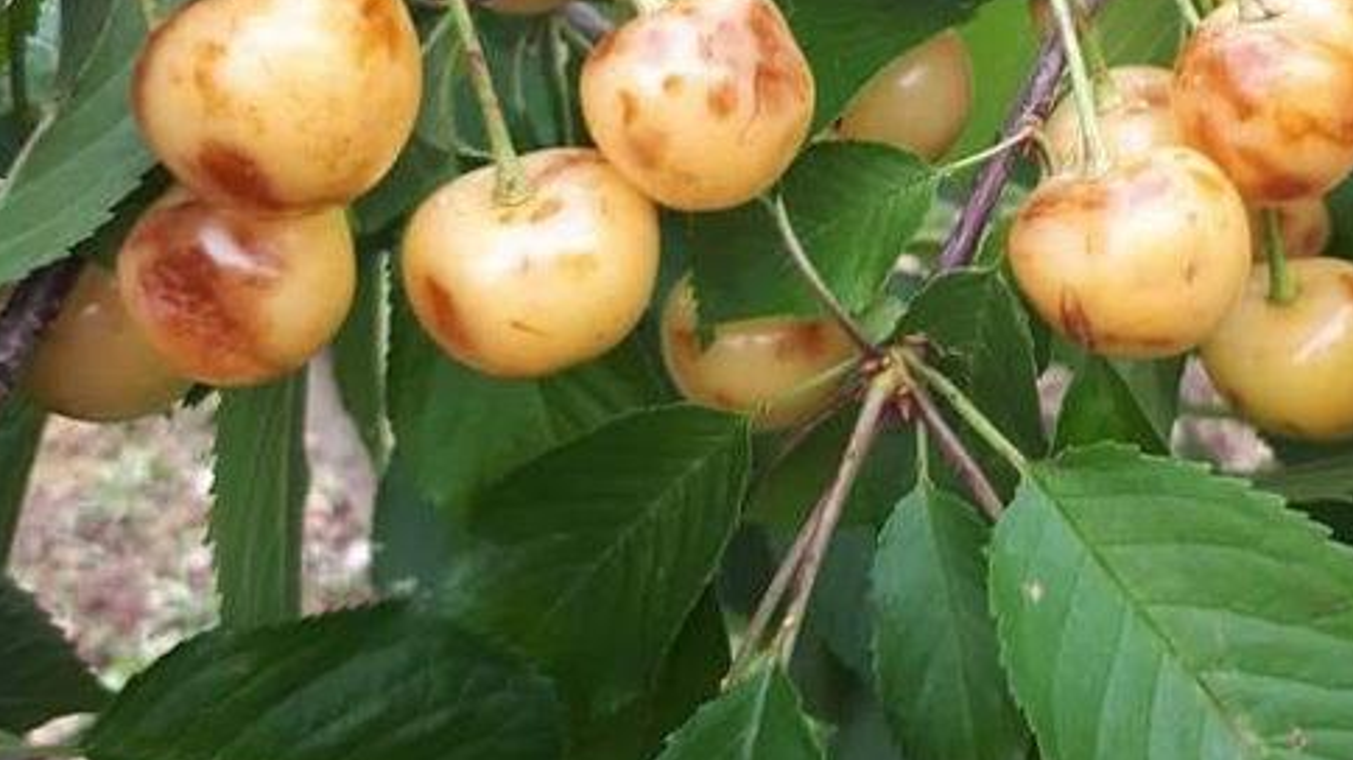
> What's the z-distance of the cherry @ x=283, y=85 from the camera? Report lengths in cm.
21.4 centimeters
